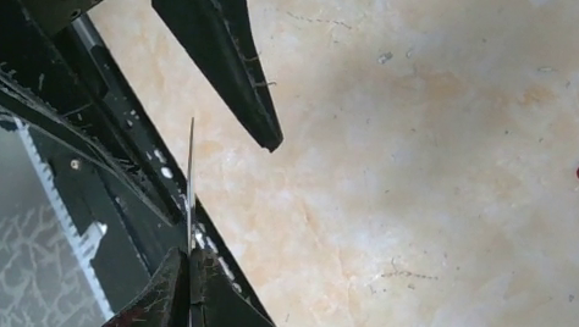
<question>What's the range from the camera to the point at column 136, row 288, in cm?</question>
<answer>40.9</answer>
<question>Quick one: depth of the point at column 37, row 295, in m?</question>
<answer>0.465</answer>
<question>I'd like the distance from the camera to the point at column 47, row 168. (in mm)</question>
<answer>472</answer>
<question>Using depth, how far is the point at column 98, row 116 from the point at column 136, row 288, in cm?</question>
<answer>30.1</answer>
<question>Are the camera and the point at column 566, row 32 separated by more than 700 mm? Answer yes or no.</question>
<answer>No</answer>
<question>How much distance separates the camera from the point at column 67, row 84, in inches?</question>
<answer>5.1</answer>
